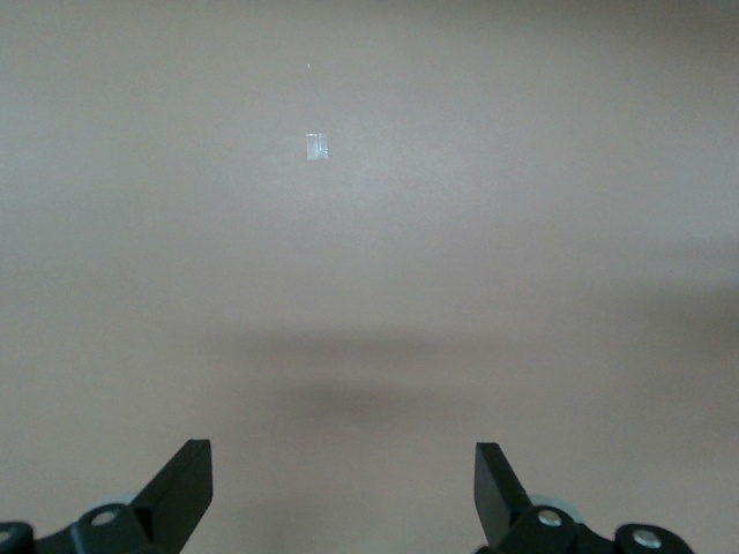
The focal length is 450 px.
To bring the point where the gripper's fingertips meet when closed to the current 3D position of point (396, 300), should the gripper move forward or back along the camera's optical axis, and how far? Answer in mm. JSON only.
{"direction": "forward", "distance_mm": 390}

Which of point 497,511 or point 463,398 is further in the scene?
point 463,398

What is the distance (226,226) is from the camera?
0.54 meters

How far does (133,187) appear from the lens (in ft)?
1.75

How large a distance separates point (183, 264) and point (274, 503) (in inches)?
13.22

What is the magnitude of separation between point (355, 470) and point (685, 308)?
18.46 inches

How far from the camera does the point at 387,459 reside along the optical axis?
0.58 m

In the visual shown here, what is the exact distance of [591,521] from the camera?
1.956 ft

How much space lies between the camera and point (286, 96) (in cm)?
52.0

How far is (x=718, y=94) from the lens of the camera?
1.709 feet

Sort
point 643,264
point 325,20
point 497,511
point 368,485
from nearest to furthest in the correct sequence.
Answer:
1. point 497,511
2. point 325,20
3. point 643,264
4. point 368,485

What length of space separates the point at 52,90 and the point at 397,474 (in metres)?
0.63

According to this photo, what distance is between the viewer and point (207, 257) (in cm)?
54.7

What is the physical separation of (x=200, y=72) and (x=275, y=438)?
1.500 ft

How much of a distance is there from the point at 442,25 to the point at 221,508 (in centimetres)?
66.5

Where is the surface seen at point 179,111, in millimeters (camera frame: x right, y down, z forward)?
(-227, -200, 522)

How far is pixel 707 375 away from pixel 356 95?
1.853 feet

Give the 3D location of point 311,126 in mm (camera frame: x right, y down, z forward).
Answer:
(-73, -183, 525)

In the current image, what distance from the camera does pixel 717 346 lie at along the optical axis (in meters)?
0.56

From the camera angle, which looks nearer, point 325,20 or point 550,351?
point 325,20

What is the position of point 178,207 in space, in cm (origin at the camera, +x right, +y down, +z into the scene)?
(-23.5, -9.0, 53.7)

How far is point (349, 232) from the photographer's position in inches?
21.36

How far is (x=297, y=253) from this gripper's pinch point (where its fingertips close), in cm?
40.2

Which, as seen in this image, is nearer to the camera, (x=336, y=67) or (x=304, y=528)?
(x=336, y=67)

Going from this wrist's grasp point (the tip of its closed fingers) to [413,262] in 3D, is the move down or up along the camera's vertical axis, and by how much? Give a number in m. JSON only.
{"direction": "up", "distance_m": 0.086}

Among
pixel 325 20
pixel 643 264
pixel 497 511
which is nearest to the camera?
pixel 497 511

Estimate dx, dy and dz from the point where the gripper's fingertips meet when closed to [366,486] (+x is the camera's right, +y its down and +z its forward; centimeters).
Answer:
(0.2, 20.9, 42.6)
